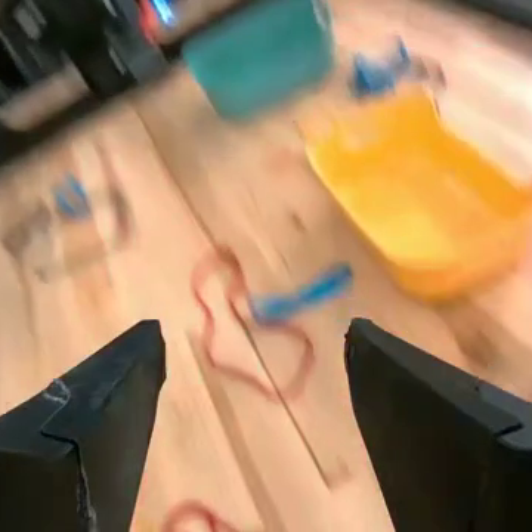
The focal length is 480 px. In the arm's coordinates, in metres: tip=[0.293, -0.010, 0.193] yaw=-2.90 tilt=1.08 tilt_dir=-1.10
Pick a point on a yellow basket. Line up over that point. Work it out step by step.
Yellow basket: pixel (433, 204)
Going straight down, the gripper lands at: (385, 515)
Error right in the picture ≈ 0.079 m
Error up in the picture ≈ 0.205 m
Picture right, in the arm's axes = (cos(yaw), sin(yaw)) = (cos(-2.90), sin(-2.90)) = (-0.971, -0.239)
Picture up, in the arm's axes = (-sin(yaw), cos(yaw)) = (0.239, -0.971)
Move = error right * picture right + error up * picture up = 0.079 * (-0.971, -0.239) + 0.205 * (0.239, -0.971) = (-0.028, -0.218) m
New position = tip + move = (0.293, -0.010) + (-0.028, -0.218) = (0.265, -0.228) m
Distance to move = sqrt((-0.028)^2 + (-0.218)^2) = 0.220 m
Lined up to begin with (within 0.02 m)? 0.220 >= 0.02, so no
